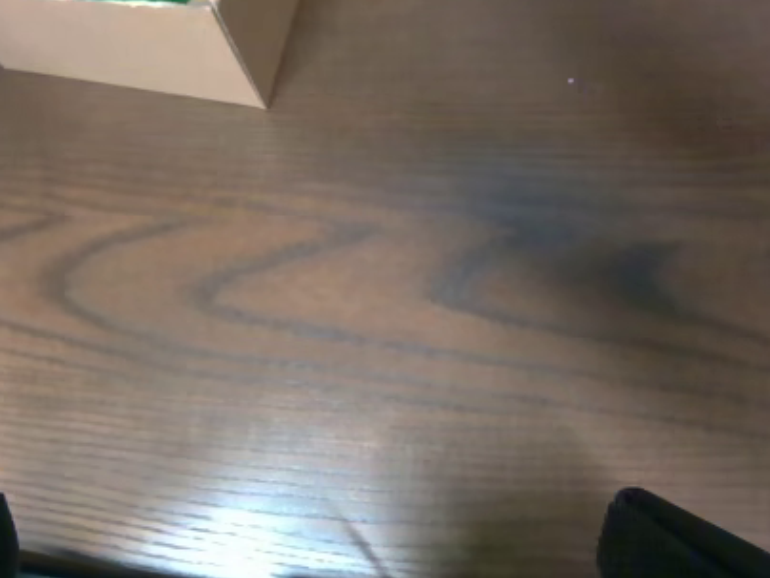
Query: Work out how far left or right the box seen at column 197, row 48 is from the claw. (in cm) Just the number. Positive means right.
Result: -5.5
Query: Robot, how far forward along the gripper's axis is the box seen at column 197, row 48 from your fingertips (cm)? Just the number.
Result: 26.3
